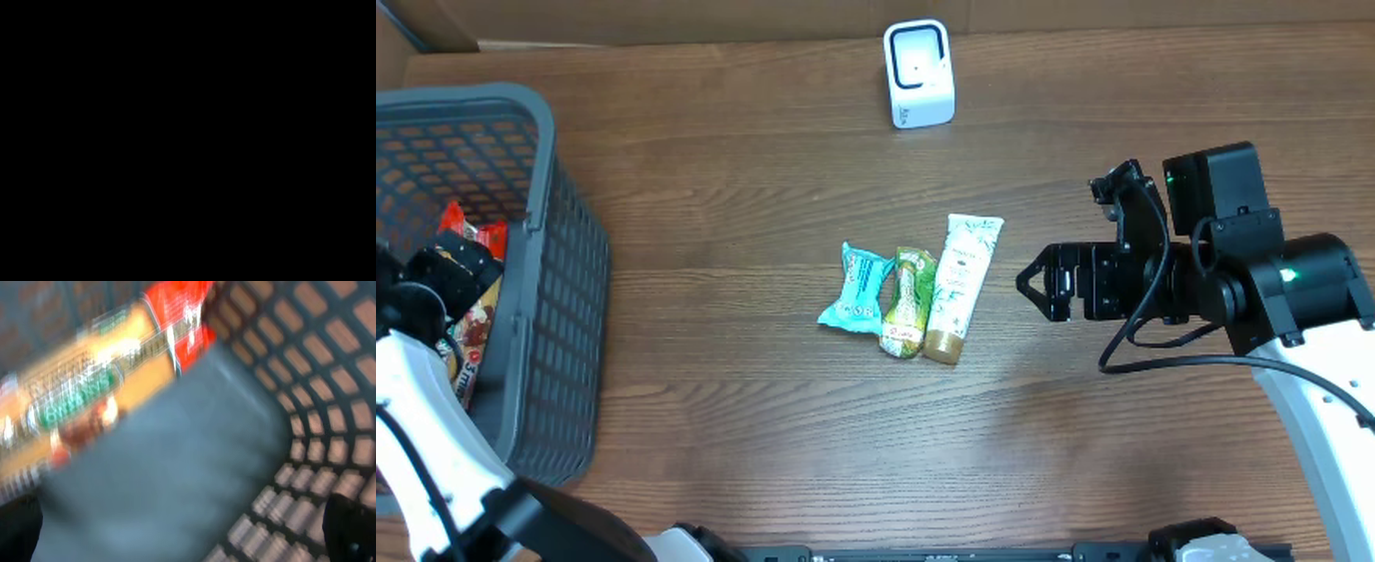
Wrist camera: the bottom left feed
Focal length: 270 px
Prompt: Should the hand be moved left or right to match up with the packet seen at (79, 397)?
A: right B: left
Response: B: left

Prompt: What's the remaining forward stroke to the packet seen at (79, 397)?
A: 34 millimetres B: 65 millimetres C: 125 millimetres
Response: C: 125 millimetres

